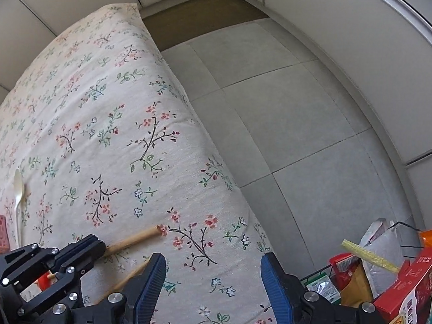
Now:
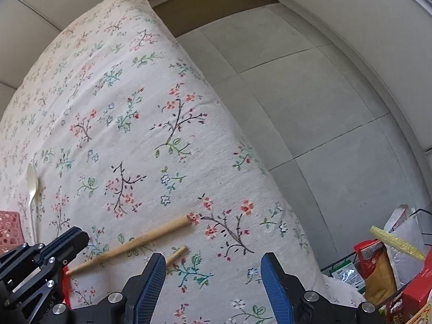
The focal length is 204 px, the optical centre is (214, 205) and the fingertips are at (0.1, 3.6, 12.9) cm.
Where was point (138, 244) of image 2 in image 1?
[113, 251]
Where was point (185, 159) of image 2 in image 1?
[157, 174]
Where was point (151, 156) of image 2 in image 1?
[126, 170]
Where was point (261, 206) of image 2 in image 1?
[224, 221]
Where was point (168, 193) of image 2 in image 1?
[140, 206]
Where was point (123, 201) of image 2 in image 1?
[100, 211]
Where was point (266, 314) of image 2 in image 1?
[230, 322]
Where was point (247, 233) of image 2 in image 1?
[211, 245]
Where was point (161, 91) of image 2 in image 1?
[139, 108]
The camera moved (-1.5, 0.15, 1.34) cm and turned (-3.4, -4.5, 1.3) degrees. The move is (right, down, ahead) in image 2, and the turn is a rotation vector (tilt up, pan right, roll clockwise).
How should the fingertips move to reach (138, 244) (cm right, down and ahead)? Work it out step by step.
Same point in image 1: (113, 251)
Lens distortion: too large to triangulate
Depth ≈ 18.0 cm
Right of the camera ≈ -7.1 cm
Down from the camera ≈ 3.7 cm
Offset = (right, down, depth) - fingertips = (-7.1, 3.7, 18.0) - (0.1, 3.6, 12.9) = (-7.2, 0.1, 5.1) cm
Between the fingers? no
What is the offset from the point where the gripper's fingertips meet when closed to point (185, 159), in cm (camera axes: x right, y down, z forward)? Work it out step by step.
Same point in image 1: (157, 174)
Lens distortion: too large to triangulate
Depth ≈ 17.5 cm
Right of the camera ≈ -2.5 cm
Down from the camera ≈ -4.1 cm
Offset = (right, down, depth) - fingertips = (-2.5, -4.1, 17.5) - (0.1, 3.6, 12.9) = (-2.6, -7.7, 4.6) cm
Between the fingers? no
